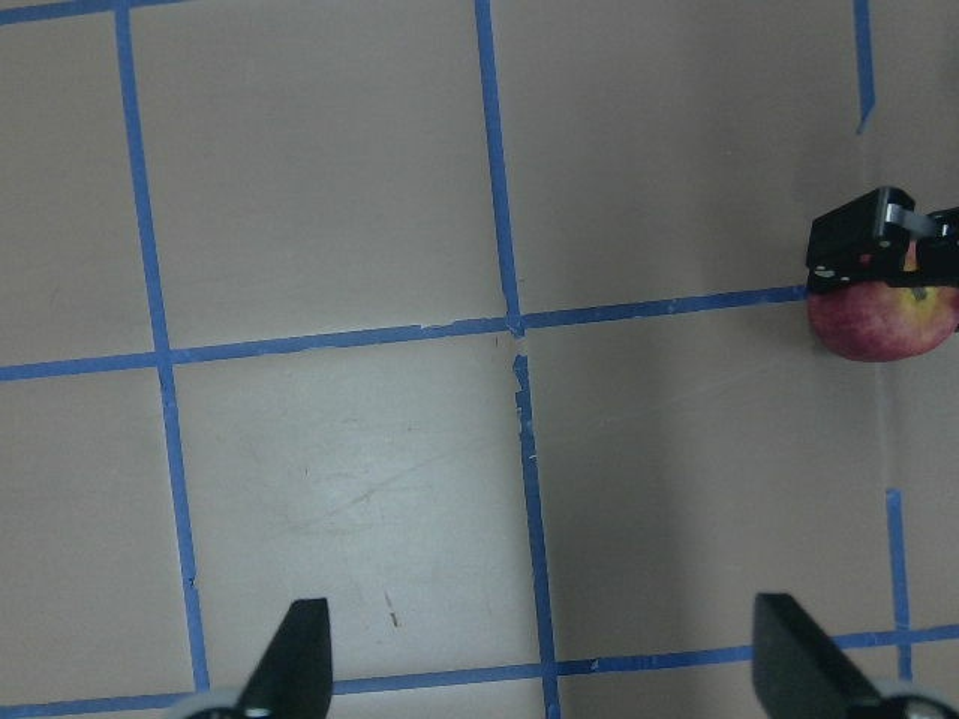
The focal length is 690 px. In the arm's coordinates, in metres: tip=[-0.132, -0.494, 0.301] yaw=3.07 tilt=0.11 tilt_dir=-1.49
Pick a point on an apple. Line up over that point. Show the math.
Apple: pixel (863, 321)
Going straight down, the gripper lands at: (513, 444)
Offset right in the picture: about 0.203 m
Offset up in the picture: about 0.076 m
Picture right, in the arm's axes = (cos(yaw), sin(yaw)) = (cos(3.07), sin(3.07)) = (-0.997, 0.072)
Picture up, in the arm's axes = (-sin(yaw), cos(yaw)) = (-0.072, -0.997)
Move = offset right * picture right + offset up * picture up = 0.203 * (-0.997, 0.072) + 0.076 * (-0.072, -0.997) = (-0.208, -0.061) m
New position = tip + move = (-0.132, -0.494) + (-0.208, -0.061) = (-0.340, -0.555) m
Length of the move = sqrt((-0.208)^2 + (-0.061)^2) = 0.217 m
Lined up to begin with (within 0.02 m)? 0.217 >= 0.02, so no
